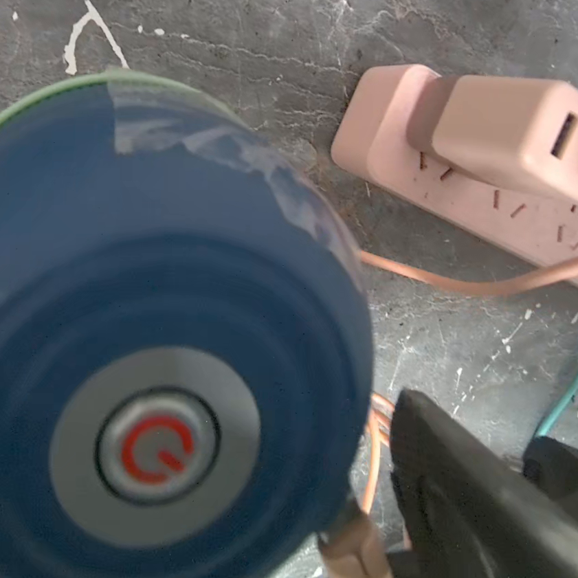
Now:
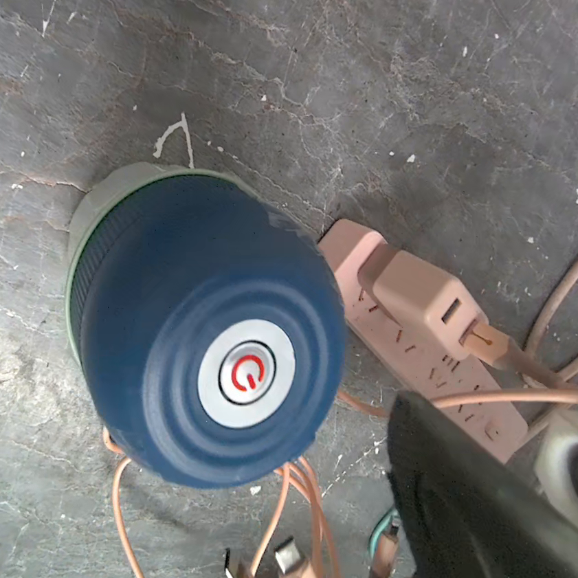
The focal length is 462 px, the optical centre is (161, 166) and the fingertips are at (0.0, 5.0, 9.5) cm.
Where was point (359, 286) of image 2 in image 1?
[414, 150]
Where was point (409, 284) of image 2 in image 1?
[488, 120]
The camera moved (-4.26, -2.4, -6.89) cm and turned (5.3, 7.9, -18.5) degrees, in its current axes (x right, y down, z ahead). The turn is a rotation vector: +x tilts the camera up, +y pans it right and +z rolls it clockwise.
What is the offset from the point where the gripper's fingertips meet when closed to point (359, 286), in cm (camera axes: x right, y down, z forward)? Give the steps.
In image 1: (414, 150)
Lens distortion: small
Corrected for the turn = (414, 150) rotated by (-5.3, -7.9, 18.5) degrees = (325, 259)
Shift in x = 325 − 359 = -34 px
Pixels from centre = 325 − 161 = 164 px
Depth = (focal length × move right − pixels from centre × move ahead) ÷ shift = (462 × (-4.26) − 164 × (-6.89)) ÷ (-34) = (-1968.12 − (-1129.96)) ÷ (-34) = -838.16 ÷ (-34) = 24.7 cm
Right of the camera ≈ 10.6 cm
Down from the camera ≈ 6.0 cm
Offset = (right, down, depth) − fingertips = (10.6, 6.0, 24.7) − (0.0, 5.0, 9.5) = (10.6, 1.0, 15.2) cm
Would the fingertips close on that exact spot? no
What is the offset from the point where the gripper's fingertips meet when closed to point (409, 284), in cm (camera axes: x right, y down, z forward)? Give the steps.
In image 1: (488, 120)
Lens distortion: small, but non-square pixels can throw off triangulation
Estimated depth ≈ 22.3 cm
Right of the camera ≈ 12.0 cm
Down from the camera ≈ 5.3 cm
Offset = (right, down, depth) − fingertips = (12.0, 5.3, 22.3) − (0.0, 5.0, 9.5) = (12.0, 0.3, 12.8) cm
Would the fingertips close on that exact spot? no
